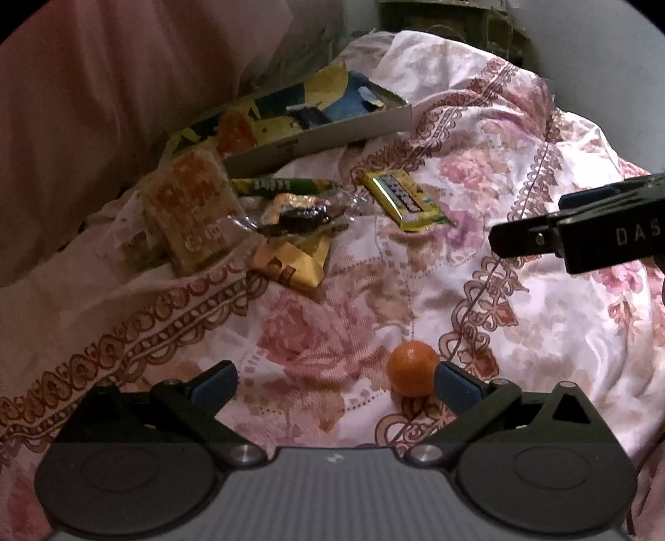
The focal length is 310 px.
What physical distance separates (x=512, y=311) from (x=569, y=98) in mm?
1831

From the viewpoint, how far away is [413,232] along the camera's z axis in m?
0.26

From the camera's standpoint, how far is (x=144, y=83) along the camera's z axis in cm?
33.6

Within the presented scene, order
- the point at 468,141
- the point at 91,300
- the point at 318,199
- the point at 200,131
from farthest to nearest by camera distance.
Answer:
1. the point at 200,131
2. the point at 468,141
3. the point at 318,199
4. the point at 91,300

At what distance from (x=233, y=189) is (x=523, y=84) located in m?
0.59

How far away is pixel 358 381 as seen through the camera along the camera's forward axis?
18.3cm

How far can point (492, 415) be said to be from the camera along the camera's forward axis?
0.07 metres

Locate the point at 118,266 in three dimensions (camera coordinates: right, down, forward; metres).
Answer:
(-0.185, -0.018, 0.211)

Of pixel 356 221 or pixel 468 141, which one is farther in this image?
pixel 468 141

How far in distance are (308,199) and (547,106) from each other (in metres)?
0.59

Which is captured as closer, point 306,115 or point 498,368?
point 498,368

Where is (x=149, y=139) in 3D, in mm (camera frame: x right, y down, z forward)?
(-332, -259, 420)

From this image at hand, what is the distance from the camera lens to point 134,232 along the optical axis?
22.3cm

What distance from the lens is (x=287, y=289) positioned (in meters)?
0.23

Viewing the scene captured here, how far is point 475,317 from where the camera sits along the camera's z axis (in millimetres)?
200

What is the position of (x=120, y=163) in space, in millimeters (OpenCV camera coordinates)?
(-355, -201, 378)

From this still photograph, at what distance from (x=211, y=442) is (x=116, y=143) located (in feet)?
1.68

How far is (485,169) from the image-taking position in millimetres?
348

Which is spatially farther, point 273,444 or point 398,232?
point 398,232

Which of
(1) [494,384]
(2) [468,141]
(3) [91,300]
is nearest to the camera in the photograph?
(1) [494,384]

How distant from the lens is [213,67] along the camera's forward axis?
15.96 inches

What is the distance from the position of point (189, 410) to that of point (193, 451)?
0.02 metres

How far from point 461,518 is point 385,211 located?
0.28m
